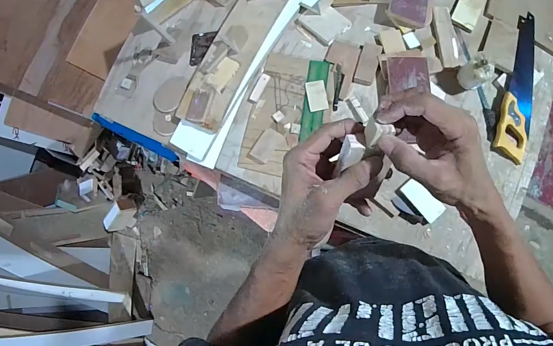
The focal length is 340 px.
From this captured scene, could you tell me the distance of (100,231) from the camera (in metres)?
1.541

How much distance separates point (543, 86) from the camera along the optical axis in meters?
0.651

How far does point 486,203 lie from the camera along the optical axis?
0.268 m

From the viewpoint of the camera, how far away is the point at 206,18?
828 millimetres

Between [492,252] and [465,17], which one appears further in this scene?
[465,17]

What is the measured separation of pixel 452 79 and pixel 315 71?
1.068 feet

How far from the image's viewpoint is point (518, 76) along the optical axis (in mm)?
637

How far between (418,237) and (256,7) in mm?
652

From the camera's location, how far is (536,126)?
0.650m

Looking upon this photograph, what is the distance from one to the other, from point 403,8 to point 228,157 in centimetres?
53.3

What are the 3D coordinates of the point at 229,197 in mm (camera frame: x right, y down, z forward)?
(-116, 60, 831)

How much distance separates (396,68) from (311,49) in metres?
0.203

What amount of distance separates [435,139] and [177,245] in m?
1.449

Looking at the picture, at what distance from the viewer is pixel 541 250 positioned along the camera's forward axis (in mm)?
1218

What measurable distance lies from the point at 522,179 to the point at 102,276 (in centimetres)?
185.8

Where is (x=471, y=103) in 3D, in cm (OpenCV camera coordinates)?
(45.0, -17.5, 69.0)

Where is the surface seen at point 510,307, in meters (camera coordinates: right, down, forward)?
(0.264, 0.153, 0.296)

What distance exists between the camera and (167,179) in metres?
1.580

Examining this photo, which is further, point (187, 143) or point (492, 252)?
point (187, 143)

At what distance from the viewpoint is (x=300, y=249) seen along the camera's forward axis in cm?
32.7
